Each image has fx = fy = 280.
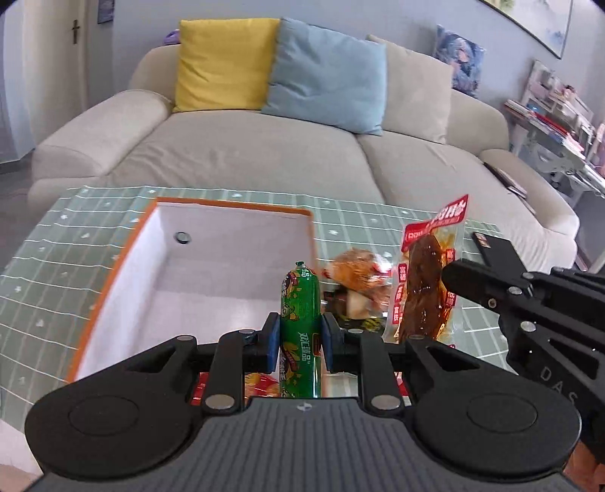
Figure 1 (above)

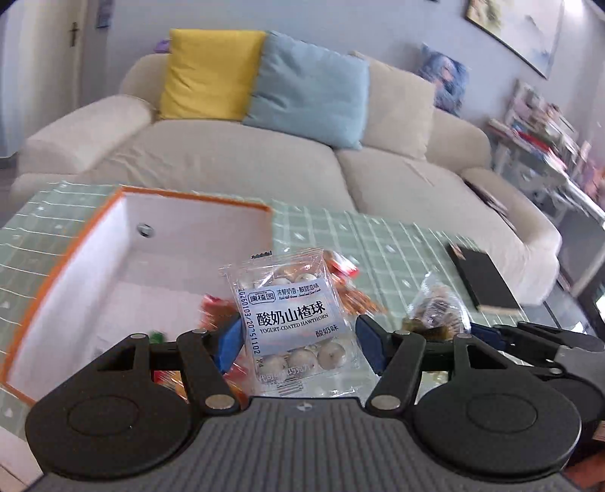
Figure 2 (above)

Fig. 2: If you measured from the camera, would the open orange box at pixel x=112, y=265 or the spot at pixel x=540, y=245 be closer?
open orange box at pixel x=112, y=265
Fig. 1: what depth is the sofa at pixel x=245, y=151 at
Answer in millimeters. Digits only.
690
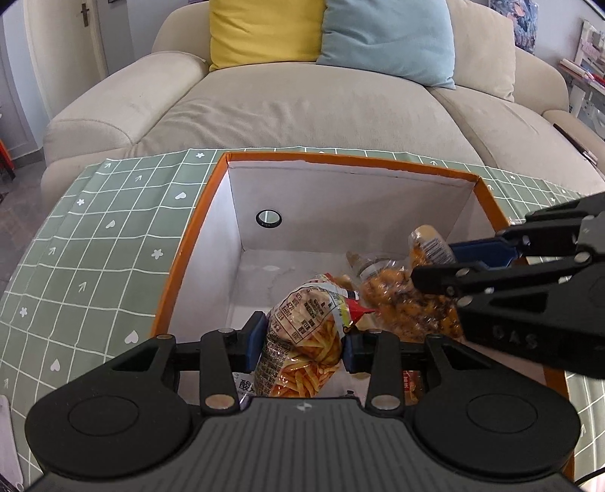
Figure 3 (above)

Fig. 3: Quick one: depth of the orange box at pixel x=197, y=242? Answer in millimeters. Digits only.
159
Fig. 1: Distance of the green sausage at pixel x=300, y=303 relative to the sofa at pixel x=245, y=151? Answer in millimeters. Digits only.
634
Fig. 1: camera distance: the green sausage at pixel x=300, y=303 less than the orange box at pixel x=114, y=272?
yes
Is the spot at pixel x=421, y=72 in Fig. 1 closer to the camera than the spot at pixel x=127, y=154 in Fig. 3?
no
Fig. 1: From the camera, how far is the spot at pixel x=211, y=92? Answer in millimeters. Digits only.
892
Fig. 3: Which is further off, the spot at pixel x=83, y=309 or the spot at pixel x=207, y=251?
spot at pixel x=83, y=309
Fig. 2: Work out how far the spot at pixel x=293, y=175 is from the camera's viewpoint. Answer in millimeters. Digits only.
704
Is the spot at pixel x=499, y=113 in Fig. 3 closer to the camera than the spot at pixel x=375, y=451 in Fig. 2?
no
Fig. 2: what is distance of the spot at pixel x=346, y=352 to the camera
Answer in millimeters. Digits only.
136
